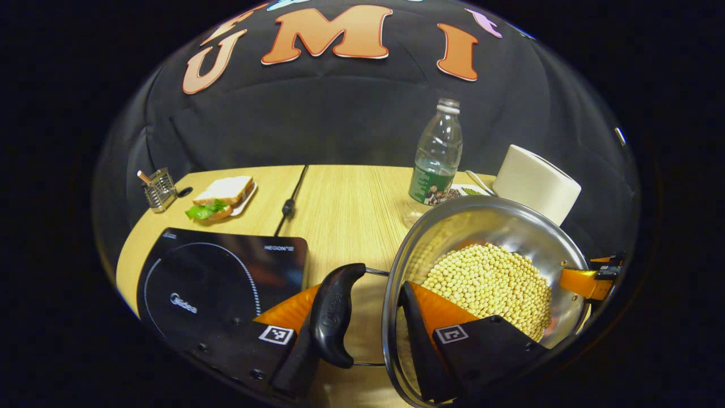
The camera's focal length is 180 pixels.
Operator: Is the steel pot at pixel <487, 226> nearer to the camera than the black side handle at pixel <337, 311>, or the other way round?
Robot: The black side handle
Operator: Is the plastic bottle at pixel <436, 158> nearer to the camera than the wooden table at pixel <345, 204>, or the other way round?
Robot: The plastic bottle
Operator: Is point <272, 124> nearer to the camera than the plate at pixel <244, 202>, or the other way round?
Robot: The plate at pixel <244, 202>
Operator: Is point <327, 192> nearer to the camera than point <490, 162>, or the other way round?
Robot: Point <327, 192>
Operator: Is point <444, 258> nearer to the camera than point <220, 161>, or the other way round?
Robot: Point <444, 258>
Operator: Is point <388, 115> nearer to the camera than point <250, 187>, or the other way round?
Robot: Point <250, 187>
